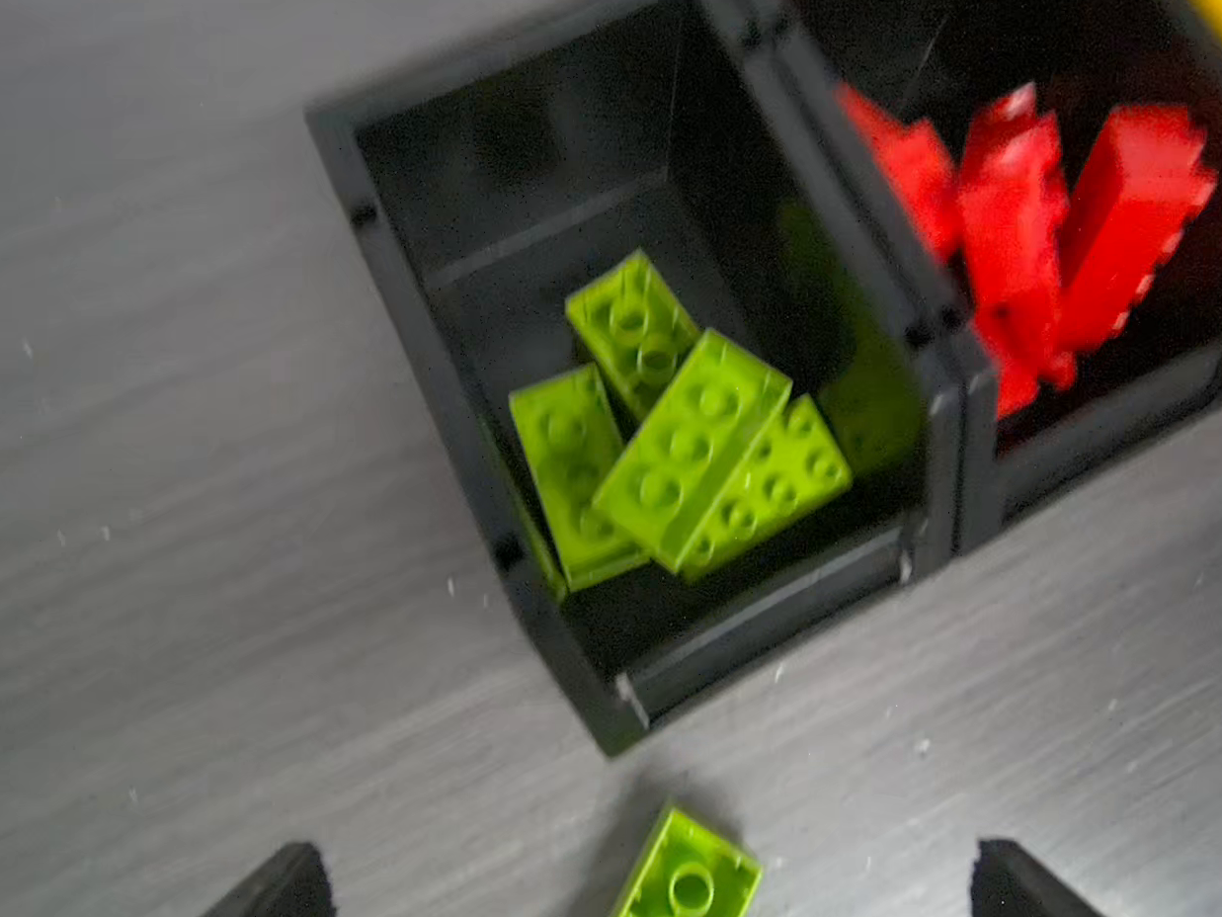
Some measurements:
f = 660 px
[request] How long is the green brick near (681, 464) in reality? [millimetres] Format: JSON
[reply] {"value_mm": 63}
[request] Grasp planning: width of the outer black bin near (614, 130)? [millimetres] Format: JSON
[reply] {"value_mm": 114}
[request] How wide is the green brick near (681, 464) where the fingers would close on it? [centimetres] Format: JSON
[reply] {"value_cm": 3.2}
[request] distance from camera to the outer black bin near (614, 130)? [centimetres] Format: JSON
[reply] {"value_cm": 22.2}
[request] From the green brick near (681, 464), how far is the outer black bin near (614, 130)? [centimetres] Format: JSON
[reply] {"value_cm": 11.1}
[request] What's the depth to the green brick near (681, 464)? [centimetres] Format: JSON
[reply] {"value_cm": 19.6}
